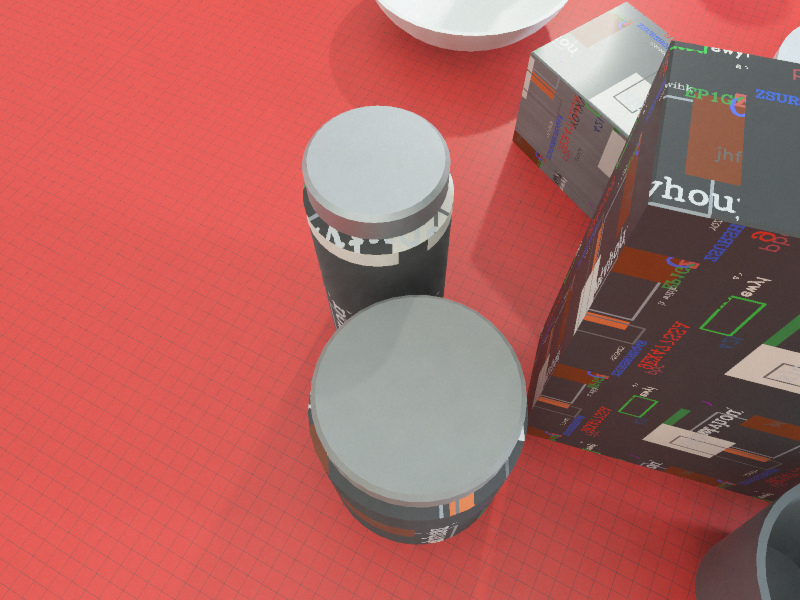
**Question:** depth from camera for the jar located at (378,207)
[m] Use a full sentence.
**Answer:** The range from the camera to the jar located at (378,207) is 0.225 m.

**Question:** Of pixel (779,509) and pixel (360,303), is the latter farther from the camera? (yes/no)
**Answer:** Yes

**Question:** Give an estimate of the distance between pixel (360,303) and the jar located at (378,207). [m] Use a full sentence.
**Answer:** Taking depth into account, pixel (360,303) and the jar located at (378,207) are 0.065 m apart.

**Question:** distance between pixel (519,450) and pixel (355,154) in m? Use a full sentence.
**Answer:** The distance from pixel (519,450) to pixel (355,154) is 0.127 m.

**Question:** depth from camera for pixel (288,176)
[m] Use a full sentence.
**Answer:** The range from the camera to pixel (288,176) is 0.402 m.

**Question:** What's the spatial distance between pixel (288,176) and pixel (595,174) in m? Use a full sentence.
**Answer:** The distance from pixel (288,176) to pixel (595,174) is 0.188 m.

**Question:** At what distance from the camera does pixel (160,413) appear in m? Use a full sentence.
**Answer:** The camera depth at pixel (160,413) is 0.331 m.

